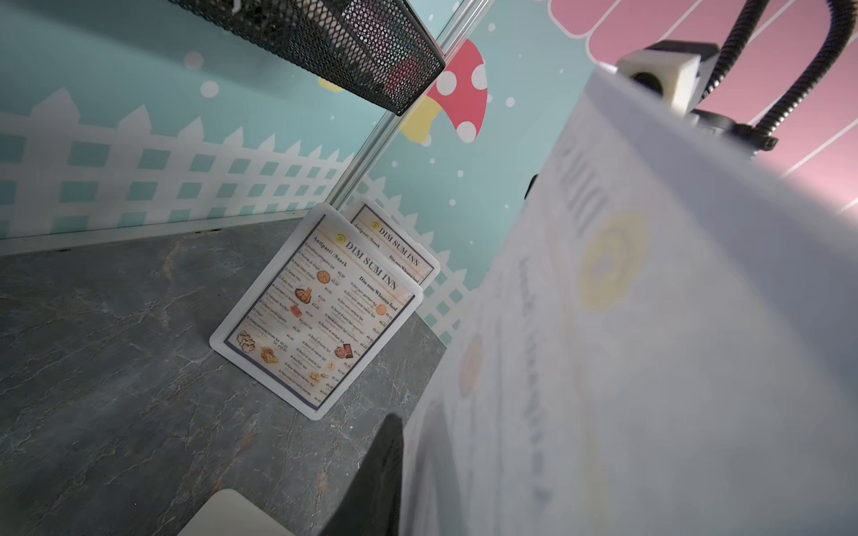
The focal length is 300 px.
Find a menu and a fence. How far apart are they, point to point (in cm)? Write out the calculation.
Menu: pixel (323, 313), depth: about 37.4 cm
Fence: pixel (85, 177), depth: about 33.6 cm
Gap in the image plane: about 29.5 cm
Depth gap = 37.4 - 33.6 = 3.8 cm
Total distance = sqrt(gap in the image plane^2 + depth gap^2) = sqrt(29.5^2 + 3.8^2) = 29.7 cm
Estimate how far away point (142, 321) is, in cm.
33.7
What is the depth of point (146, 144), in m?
0.360
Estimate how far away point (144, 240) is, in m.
0.398
